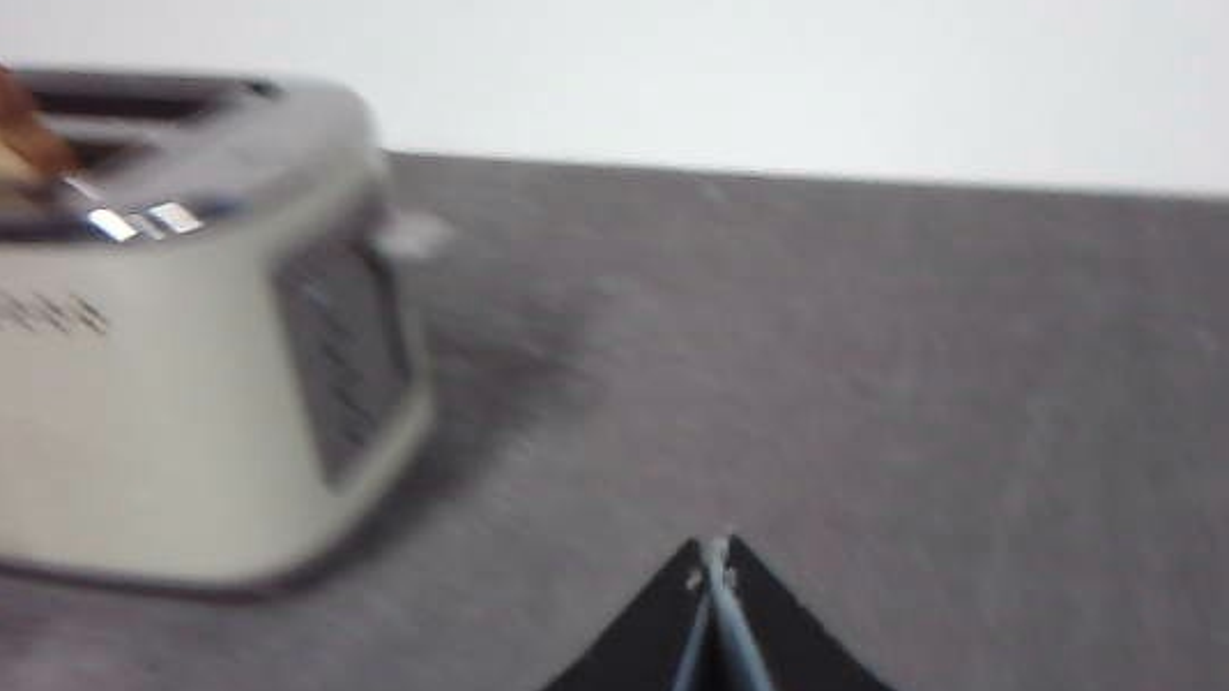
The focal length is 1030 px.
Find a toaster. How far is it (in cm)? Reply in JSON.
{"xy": [178, 371], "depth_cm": 36.0}
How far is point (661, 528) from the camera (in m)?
0.464
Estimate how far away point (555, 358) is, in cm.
58.5
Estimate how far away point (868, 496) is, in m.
0.478
